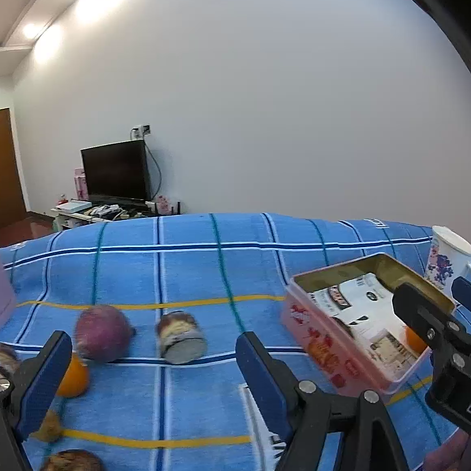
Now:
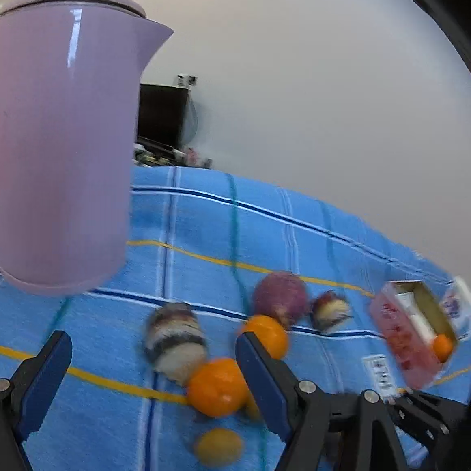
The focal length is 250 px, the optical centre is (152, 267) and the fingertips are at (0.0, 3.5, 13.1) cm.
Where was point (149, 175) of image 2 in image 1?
[33, 247]
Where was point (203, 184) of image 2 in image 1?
[74, 241]
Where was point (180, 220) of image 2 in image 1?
[53, 278]
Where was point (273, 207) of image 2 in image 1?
[141, 240]
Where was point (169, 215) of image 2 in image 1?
[46, 276]
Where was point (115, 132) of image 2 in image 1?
out of view
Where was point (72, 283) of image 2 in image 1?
out of view
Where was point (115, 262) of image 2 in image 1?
out of view
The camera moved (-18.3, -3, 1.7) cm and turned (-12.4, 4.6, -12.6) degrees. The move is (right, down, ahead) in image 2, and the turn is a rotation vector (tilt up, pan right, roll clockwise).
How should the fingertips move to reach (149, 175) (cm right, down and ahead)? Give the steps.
In image 1: (33, 247)
Lens distortion: too large to triangulate
Depth by eye ≈ 30.6 cm
Right of the camera ≈ -0.4 cm
Down from the camera ≈ -11.8 cm
From the fingertips = (right, down, depth) − fingertips = (-0.4, -11.8, 30.6) − (0.0, 3.5, 13.1) = (-0.4, -15.3, 17.5) cm
Would closing now pinch that exact spot? no
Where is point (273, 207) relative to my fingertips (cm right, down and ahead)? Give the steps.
In image 1: (141, 240)
Lens distortion: too large to triangulate
Depth by eye ≈ 29.5 cm
Right of the camera ≈ 15.9 cm
Down from the camera ≈ -8.0 cm
From the fingertips = (right, down, depth) − fingertips = (15.9, -8.0, 29.5) − (0.0, 3.5, 13.1) = (15.9, -11.5, 16.4) cm
Would closing now pinch that exact spot? no
